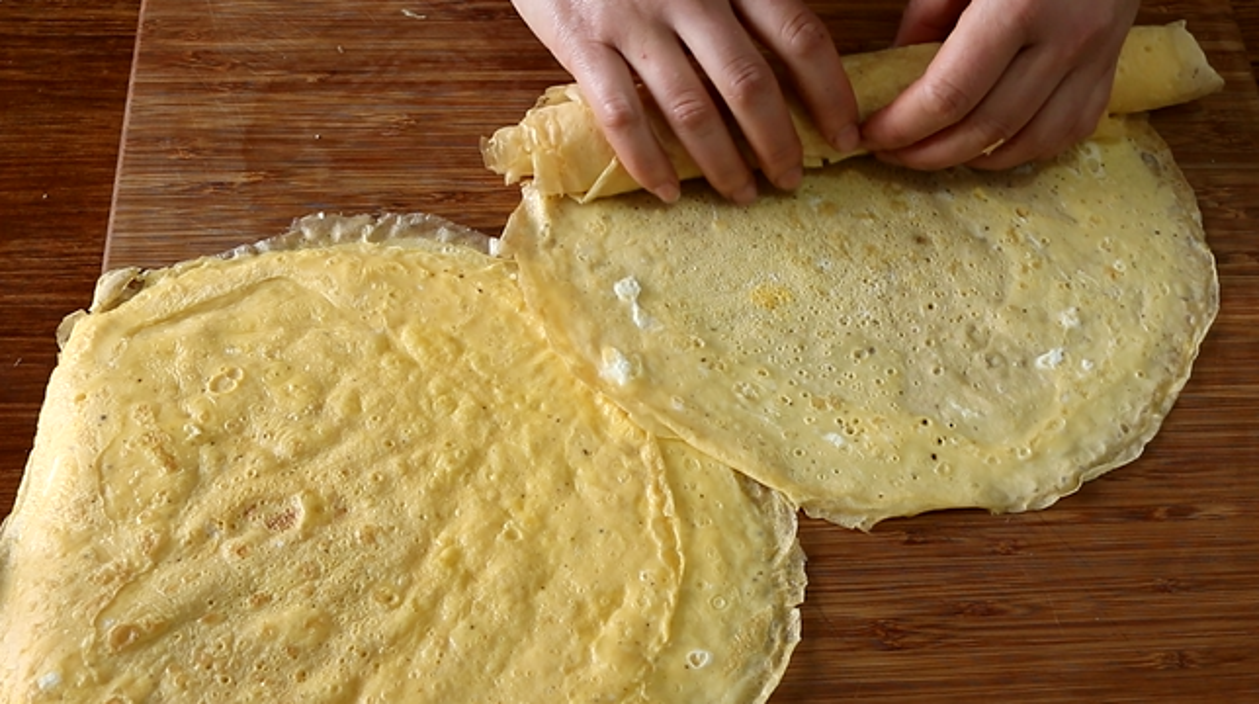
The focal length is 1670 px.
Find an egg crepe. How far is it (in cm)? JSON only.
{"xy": [892, 323], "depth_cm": 60.4}
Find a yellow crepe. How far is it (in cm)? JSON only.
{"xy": [874, 87], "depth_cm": 62.2}
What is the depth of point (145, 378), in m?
0.564
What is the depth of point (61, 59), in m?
0.802
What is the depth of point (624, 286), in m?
0.599
